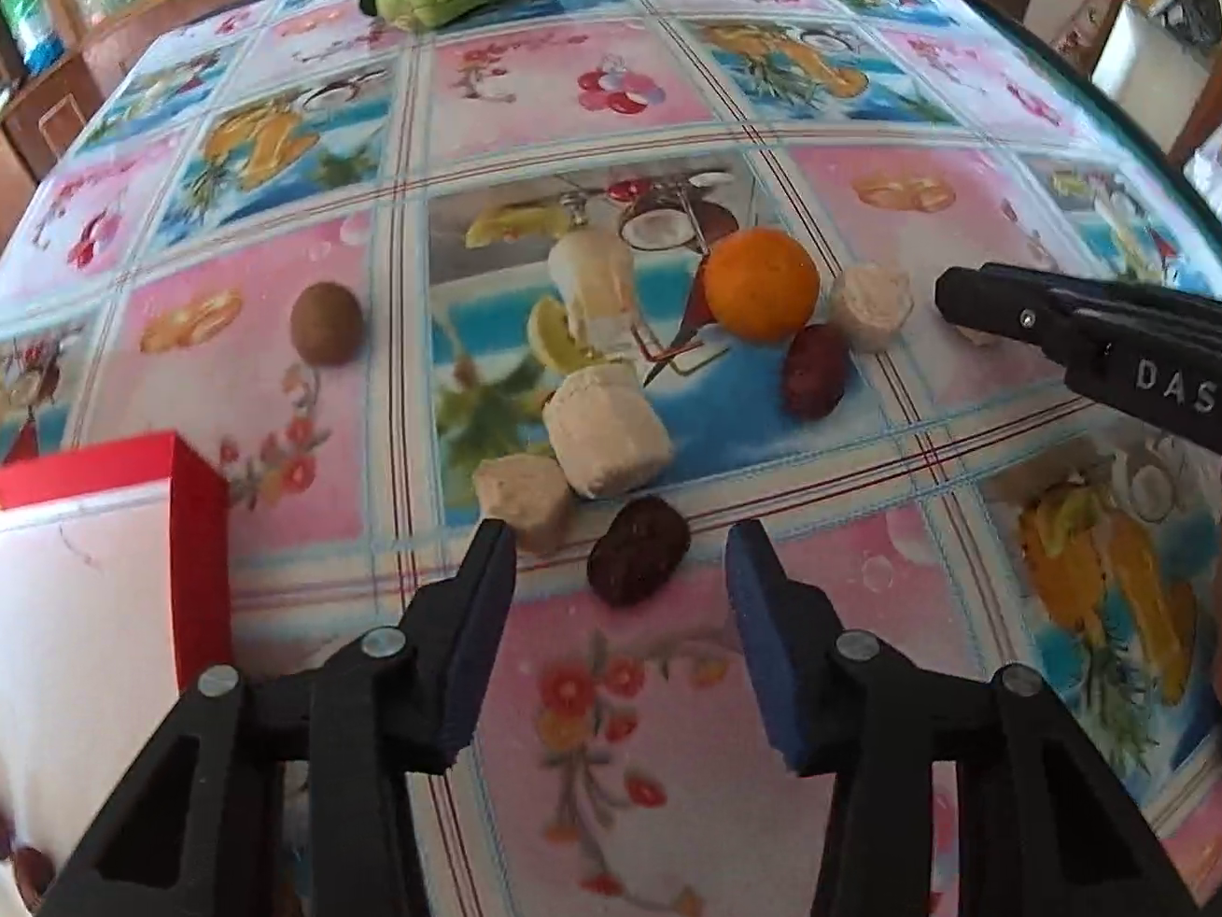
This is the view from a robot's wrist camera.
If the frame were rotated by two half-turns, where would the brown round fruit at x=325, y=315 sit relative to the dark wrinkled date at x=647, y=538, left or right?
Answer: left
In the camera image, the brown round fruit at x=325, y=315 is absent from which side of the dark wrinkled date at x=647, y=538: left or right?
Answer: right
